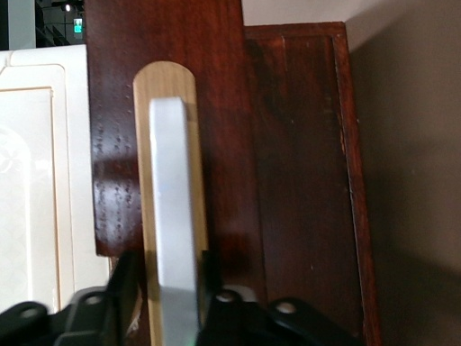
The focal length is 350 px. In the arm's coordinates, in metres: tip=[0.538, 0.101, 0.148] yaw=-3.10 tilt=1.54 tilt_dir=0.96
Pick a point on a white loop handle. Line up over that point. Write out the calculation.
White loop handle: at (169, 180)
Spot straight below the gripper: (229, 247)
Offset right in the picture ≈ -0.019 m
Offset up in the picture ≈ 0.042 m
Picture right, in the arm's axes = (cos(yaw), sin(yaw)) = (cos(-3.10), sin(-3.10)) = (-0.999, -0.042)
Picture up, in the arm's axes = (-sin(yaw), cos(yaw)) = (0.042, -0.999)
Move = offset right * picture right + offset up * picture up = -0.019 * (-0.999, -0.042) + 0.042 * (0.042, -0.999) = (0.021, -0.041) m
New position = tip + move = (0.538, 0.101) + (0.021, -0.041) = (0.559, 0.060) m
Length of the move = sqrt(0.021^2 + (-0.041)^2) = 0.046 m
Already lined up (within 0.02 m)? 0.046 >= 0.02, so no
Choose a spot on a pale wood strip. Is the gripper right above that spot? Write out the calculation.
Pale wood strip: at (166, 77)
Spot straight below the gripper: (229, 247)
Offset right in the picture ≈ -0.071 m
Offset up in the picture ≈ 0.038 m
Picture right, in the arm's axes = (cos(yaw), sin(yaw)) = (cos(-3.10), sin(-3.10)) = (-0.999, -0.042)
Picture up, in the arm's axes = (-sin(yaw), cos(yaw)) = (0.042, -0.999)
Move = offset right * picture right + offset up * picture up = -0.071 * (-0.999, -0.042) + 0.038 * (0.042, -0.999) = (0.073, -0.035) m
New position = tip + move = (0.538, 0.101) + (0.073, -0.035) = (0.611, 0.066) m
Length of the move = sqrt(0.073^2 + (-0.035)^2) = 0.081 m
Lined up (within 0.02 m)? 0.081 >= 0.02, so no
